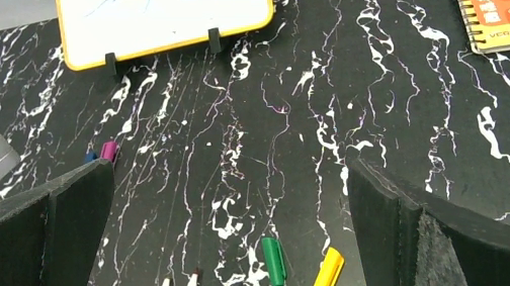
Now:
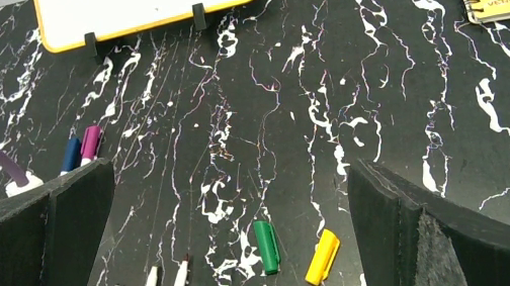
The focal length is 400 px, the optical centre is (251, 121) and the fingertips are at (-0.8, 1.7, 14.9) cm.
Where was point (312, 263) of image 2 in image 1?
[317, 279]
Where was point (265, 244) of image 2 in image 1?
[273, 260]
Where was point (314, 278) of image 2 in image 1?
out of view
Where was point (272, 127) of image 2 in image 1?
[282, 148]
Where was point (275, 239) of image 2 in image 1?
[282, 255]
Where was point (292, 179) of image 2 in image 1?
[300, 198]
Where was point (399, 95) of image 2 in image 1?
[403, 120]
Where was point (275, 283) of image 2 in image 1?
out of view
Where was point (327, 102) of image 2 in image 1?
[334, 125]
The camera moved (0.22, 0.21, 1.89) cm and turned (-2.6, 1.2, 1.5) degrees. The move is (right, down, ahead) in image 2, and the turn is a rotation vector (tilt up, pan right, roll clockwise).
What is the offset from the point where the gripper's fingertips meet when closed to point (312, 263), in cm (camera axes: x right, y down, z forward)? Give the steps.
Match in image 1: (317, 279)
Lens distortion: small
With the camera's turn undone = (317, 279) rotated by (2.6, -1.2, -1.5) degrees = (311, 256)
Parallax in y = 256 - 263 = -7 px, too small to triangulate
Estimated depth ~ 30.3 cm
Right of the camera = (x - centre x) * depth / focal length = (312 - 251) * 30.3 / 400 = 4.6 cm
Down from the camera = (y - centre y) * depth / focal length = (263 - 121) * 30.3 / 400 = 10.8 cm
From the fingertips = (right, down, depth) - fingertips = (4.6, 10.8, 30.3) - (-0.8, 1.7, 14.9) = (5.4, 9.1, 15.4) cm
If I closed now, would that point be between the fingertips? no
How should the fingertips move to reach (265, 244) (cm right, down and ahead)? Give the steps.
Match in image 1: (273, 260)
Lens distortion: small
With the camera's turn undone = (273, 260) rotated by (2.6, -1.2, -1.5) degrees = (268, 239)
Parallax in y = 239 - 244 = -5 px, too small to triangulate
Estimated depth ~ 32.0 cm
Right of the camera = (x - centre x) * depth / focal length = (265 - 251) * 32.0 / 400 = 1.1 cm
Down from the camera = (y - centre y) * depth / focal length = (244 - 121) * 32.0 / 400 = 9.8 cm
From the fingertips = (right, down, depth) - fingertips = (1.1, 9.8, 32.0) - (-0.8, 1.7, 14.9) = (1.9, 8.1, 17.1) cm
If I closed now, would that point be between the fingertips? no
